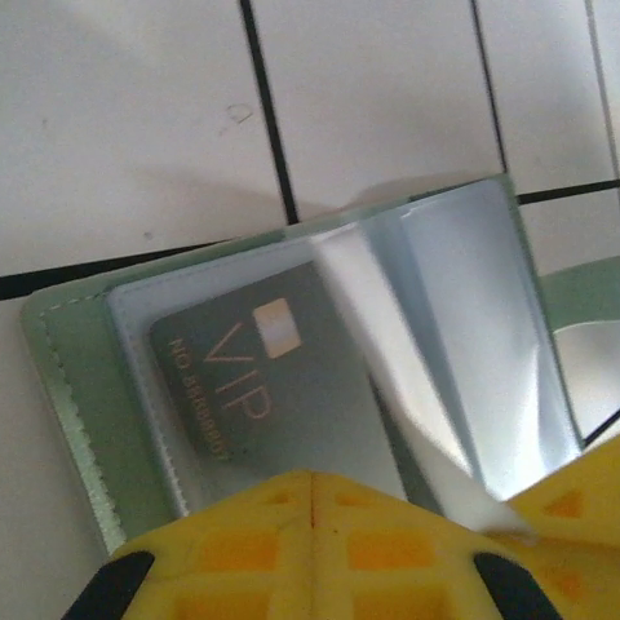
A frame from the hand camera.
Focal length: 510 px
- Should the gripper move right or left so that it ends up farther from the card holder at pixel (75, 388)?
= right
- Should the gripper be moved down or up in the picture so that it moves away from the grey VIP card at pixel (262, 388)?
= down
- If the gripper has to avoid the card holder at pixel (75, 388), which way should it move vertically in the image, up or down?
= down
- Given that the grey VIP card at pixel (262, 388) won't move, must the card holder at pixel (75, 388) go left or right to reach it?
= right
